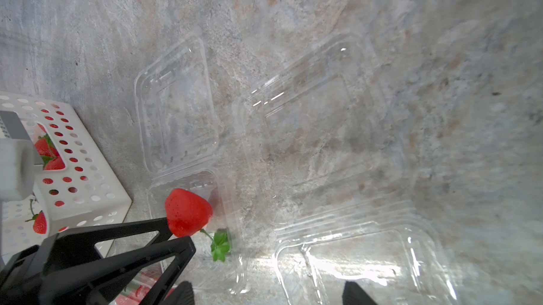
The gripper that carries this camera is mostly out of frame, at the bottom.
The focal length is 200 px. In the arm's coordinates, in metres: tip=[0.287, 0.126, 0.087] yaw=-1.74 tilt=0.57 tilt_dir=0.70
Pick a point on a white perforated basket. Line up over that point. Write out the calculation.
White perforated basket: at (91, 185)
Going straight down, the gripper lands at: (314, 234)
Gap right in the picture ≈ -0.265 m
Gap up in the picture ≈ 0.025 m
Picture right, in the arm's axes = (cos(yaw), sin(yaw)) = (cos(-1.74), sin(-1.74)) = (-0.168, -0.986)
Picture up, in the arm's axes = (-sin(yaw), cos(yaw)) = (0.986, -0.168)
Move = gap right · picture right + gap up · picture up = -0.265 · (-0.168, -0.986) + 0.025 · (0.986, -0.168) = (0.069, 0.257) m
Goal = tip + move = (0.287, 0.126) + (0.069, 0.257) = (0.356, 0.383) m
Distance to move = √(0.069² + 0.257²) = 0.266 m
Lined up before the move (within 0.02 m)? 0.266 ≥ 0.02, so no
